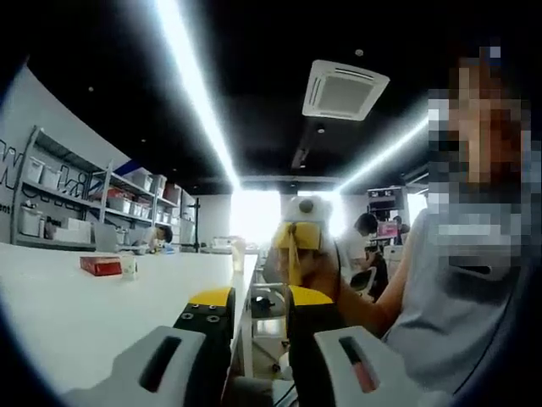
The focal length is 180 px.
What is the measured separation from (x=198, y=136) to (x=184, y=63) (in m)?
1.749

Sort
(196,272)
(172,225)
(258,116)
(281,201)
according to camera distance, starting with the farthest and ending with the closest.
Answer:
(281,201) → (172,225) → (258,116) → (196,272)

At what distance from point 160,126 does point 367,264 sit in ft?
11.756

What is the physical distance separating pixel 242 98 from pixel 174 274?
2.300 metres

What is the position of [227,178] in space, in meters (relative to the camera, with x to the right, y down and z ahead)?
(-1.113, -0.770, 4.885)

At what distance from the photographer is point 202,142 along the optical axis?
10.377 feet

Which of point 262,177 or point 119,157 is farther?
point 262,177

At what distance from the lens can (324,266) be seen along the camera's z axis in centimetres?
26.4

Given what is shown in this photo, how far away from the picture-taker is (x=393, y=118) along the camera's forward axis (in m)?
2.186

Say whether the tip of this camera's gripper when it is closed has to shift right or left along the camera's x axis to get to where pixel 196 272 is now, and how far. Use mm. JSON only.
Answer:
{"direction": "left", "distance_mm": 359}

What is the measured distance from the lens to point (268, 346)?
1029mm

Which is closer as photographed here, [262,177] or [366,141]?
[366,141]

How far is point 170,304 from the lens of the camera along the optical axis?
1.165 feet

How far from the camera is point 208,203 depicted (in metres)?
5.418

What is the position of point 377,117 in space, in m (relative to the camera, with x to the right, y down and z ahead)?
(1.787, -1.441, 2.257)

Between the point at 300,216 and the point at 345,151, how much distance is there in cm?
374.1

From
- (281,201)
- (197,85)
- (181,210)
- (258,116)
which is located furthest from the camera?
(281,201)

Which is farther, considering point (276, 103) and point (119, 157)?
point (119, 157)

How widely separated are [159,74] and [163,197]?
3.161 meters

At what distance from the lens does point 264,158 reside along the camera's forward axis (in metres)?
3.924

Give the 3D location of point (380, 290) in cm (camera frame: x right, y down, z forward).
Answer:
(130.6, 96.9, 160.1)

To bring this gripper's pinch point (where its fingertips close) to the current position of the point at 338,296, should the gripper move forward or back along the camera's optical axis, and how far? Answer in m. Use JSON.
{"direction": "forward", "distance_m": 0.149}

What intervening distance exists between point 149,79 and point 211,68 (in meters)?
0.857

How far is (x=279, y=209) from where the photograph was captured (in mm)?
5346

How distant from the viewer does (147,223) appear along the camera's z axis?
10.561ft

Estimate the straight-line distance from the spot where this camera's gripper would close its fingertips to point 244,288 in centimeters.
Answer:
53.3

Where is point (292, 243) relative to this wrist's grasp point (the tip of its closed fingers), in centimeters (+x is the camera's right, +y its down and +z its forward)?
(2.9, -1.2, 5.8)
